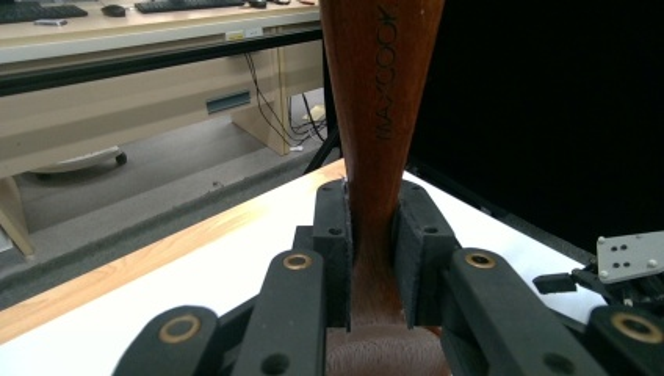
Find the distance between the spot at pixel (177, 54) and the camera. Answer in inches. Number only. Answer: 39.7
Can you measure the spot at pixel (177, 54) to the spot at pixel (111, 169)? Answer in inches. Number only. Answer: 42.8
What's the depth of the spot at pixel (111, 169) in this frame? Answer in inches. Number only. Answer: 70.1
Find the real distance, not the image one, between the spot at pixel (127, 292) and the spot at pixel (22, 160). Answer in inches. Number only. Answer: 44.2
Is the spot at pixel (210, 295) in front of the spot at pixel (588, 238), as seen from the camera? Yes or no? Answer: Yes
